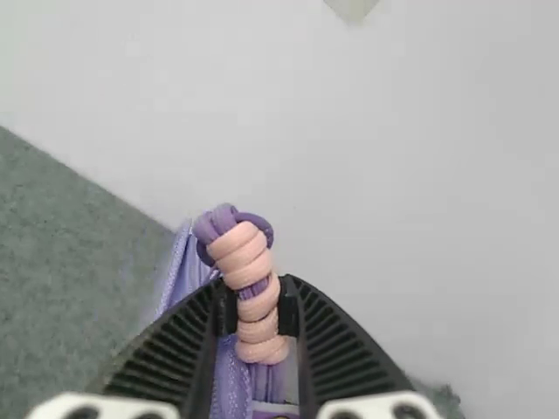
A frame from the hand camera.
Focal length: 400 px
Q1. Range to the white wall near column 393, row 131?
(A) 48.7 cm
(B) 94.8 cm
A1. A

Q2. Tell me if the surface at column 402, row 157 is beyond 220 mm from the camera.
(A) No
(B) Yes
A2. B

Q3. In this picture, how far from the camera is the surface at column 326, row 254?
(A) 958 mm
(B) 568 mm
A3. B

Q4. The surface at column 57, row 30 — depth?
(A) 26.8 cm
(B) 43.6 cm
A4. B

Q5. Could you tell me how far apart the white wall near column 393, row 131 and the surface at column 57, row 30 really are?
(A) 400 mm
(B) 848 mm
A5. A

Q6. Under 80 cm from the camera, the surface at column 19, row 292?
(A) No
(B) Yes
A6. B

